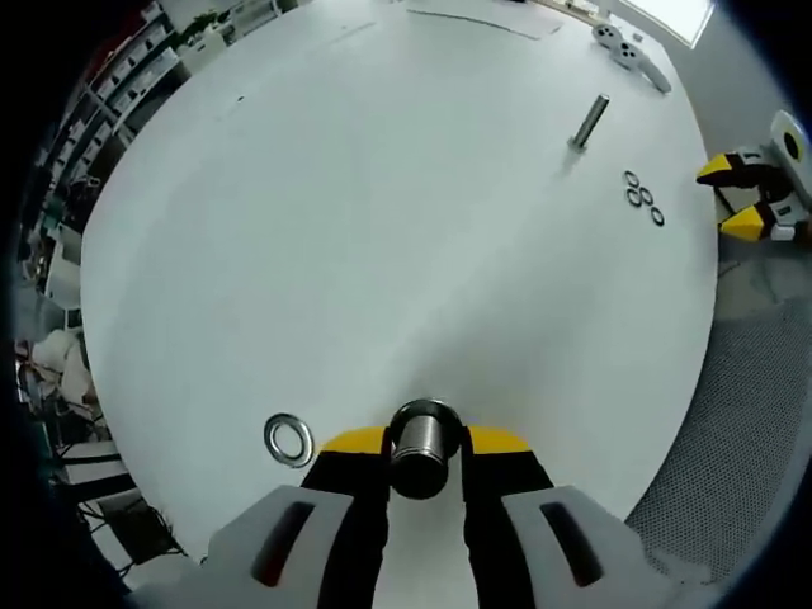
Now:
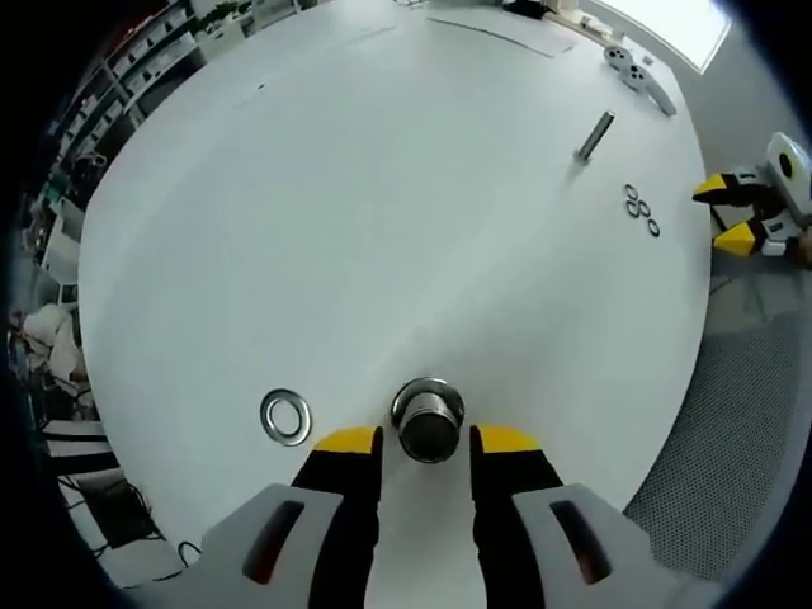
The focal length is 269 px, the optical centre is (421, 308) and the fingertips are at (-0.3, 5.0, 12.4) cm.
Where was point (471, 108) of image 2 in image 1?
[456, 99]
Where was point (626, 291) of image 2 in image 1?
[629, 285]
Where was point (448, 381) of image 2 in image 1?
[444, 392]
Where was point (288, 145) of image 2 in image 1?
[273, 153]
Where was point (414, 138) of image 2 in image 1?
[398, 137]
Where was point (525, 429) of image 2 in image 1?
[519, 431]
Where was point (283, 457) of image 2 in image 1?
[289, 475]
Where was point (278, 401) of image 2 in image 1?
[280, 425]
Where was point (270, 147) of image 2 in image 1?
[256, 157]
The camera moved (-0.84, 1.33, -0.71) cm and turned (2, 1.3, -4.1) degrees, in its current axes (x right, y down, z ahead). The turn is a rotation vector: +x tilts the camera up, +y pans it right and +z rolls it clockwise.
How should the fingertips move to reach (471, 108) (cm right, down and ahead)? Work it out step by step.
Same point in image 1: (456, 99)
Lens distortion: too large to triangulate
Depth: about 19.9 cm
Right of the camera: about 4.7 cm
Down from the camera: about -18.9 cm
Offset = (right, down, depth) - fingertips = (4.7, -18.9, 19.9) - (-0.3, 5.0, 12.4) = (5.0, -23.9, 7.5) cm
Would closing now pinch that exact spot? no
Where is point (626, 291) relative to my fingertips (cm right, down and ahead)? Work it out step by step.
Same point in image 1: (629, 285)
Lens distortion: too large to triangulate
Depth: about 15.9 cm
Right of the camera: about 15.4 cm
Down from the camera: about -1.3 cm
Offset = (right, down, depth) - fingertips = (15.4, -1.3, 15.9) - (-0.3, 5.0, 12.4) = (15.7, -6.3, 3.5) cm
Would closing now pinch that exact spot? no
